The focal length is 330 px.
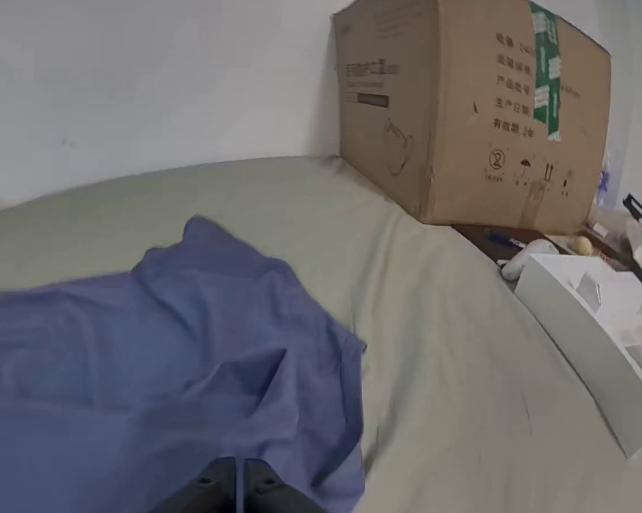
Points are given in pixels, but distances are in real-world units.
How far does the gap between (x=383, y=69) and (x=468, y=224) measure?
0.390 meters

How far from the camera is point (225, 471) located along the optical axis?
0.083 metres

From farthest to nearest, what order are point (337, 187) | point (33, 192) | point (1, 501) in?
1. point (33, 192)
2. point (337, 187)
3. point (1, 501)

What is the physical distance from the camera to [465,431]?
0.234 meters

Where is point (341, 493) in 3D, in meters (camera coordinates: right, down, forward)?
(0.022, 0.150, 0.176)

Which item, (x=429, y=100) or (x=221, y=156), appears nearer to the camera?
(x=429, y=100)

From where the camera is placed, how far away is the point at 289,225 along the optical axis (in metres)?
0.560

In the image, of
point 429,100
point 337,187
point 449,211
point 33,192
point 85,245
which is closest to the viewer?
point 85,245

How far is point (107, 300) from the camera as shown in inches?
13.57

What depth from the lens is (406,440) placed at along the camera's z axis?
0.225 metres

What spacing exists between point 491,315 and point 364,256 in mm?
192

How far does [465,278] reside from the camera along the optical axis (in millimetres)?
452

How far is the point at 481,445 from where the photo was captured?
0.734ft

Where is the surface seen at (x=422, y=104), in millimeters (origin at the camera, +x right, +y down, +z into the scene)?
(201, -289, 577)

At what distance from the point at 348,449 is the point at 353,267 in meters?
0.264

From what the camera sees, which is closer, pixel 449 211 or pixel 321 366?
pixel 321 366

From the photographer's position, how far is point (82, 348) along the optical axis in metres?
0.269

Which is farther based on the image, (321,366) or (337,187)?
(337,187)

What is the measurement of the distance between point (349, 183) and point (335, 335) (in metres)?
0.574

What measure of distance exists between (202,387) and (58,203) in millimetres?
914

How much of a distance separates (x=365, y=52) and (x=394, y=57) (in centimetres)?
17.9

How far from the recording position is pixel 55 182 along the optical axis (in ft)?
2.977

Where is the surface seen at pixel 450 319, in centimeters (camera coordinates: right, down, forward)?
(15.3, 6.6, 36.4)
